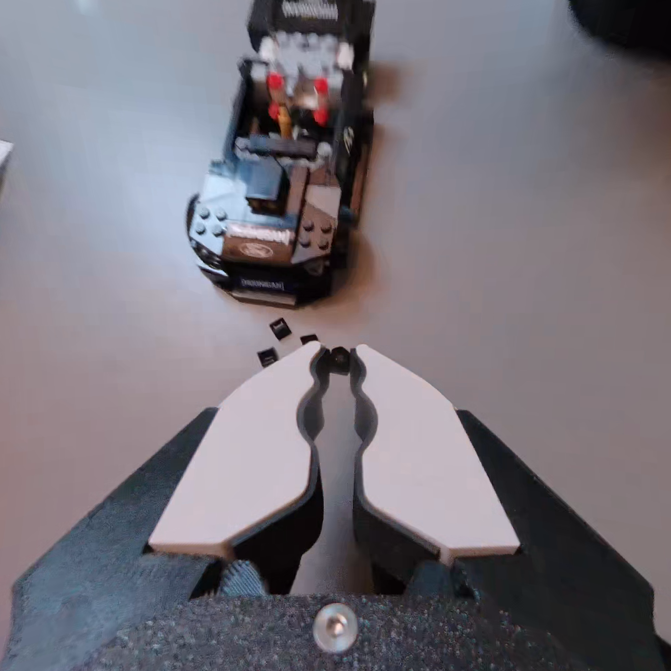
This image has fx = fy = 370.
From the camera, how far is the spot at pixel (267, 317)? Measure in cm.
18.8

From the camera, how far is the spot at pixel (580, 149)? Measure in cm.
20.5

From the camera, how far is the spot at pixel (470, 645)? Measure in cm.
4.3

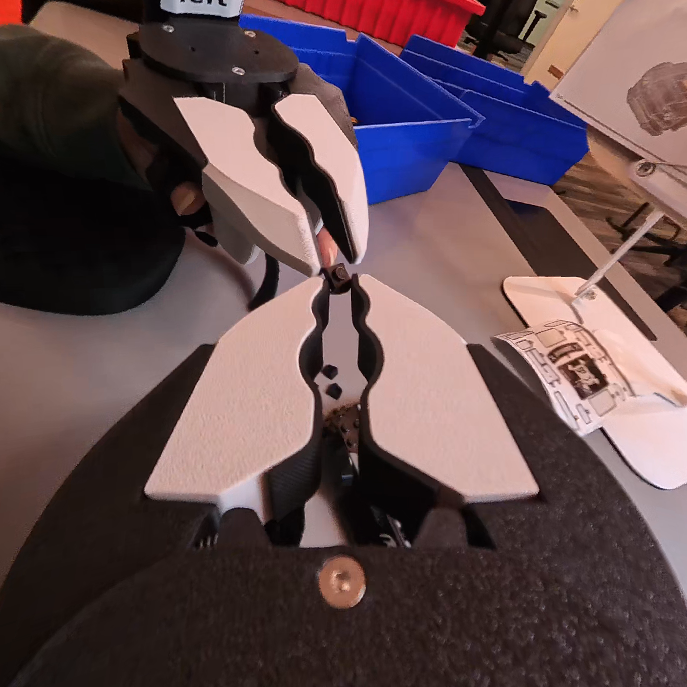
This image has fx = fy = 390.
From the camera, how far is the spot at pixel (566, 168)? Measure in cm.
63.5

From the camera, how far is the spot at pixel (56, 399)? Measure in cm.
20.4

From the camera, how far is the spot at pixel (93, 239)? Measure in cm.
24.6

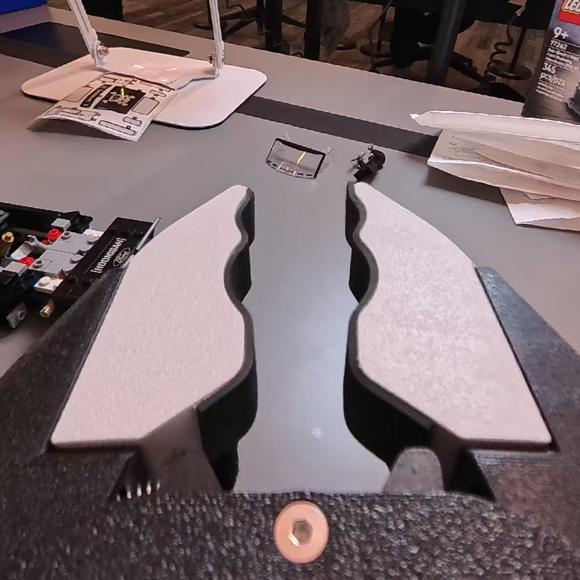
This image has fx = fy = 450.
From the camera, how far is the spot at pixel (217, 390)? Measure in cm.
7.3

From the camera, how far is the spot at pixel (125, 118)? Measure in cm.
39.2

From the camera, how far is the spot at pixel (565, 4)? Measure in cm.
35.6

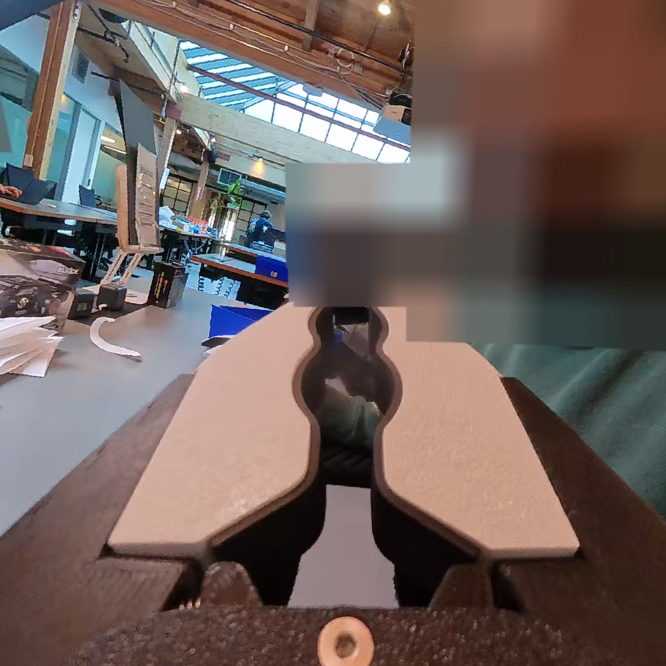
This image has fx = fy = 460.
From the camera, how far is the spot at pixel (321, 522)? Measure in cm.
8.0

From the camera, how far is the spot at pixel (254, 292)? Measure in cm.
324.6

From the camera, how far is the spot at pixel (219, 516)? Measure in cm.
6.7

